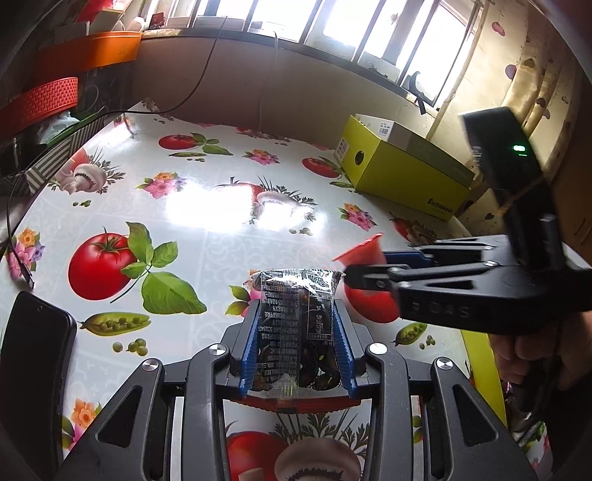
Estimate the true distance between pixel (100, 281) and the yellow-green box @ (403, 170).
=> 42 centimeters
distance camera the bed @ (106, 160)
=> no bed in view
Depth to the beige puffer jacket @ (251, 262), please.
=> not in the image
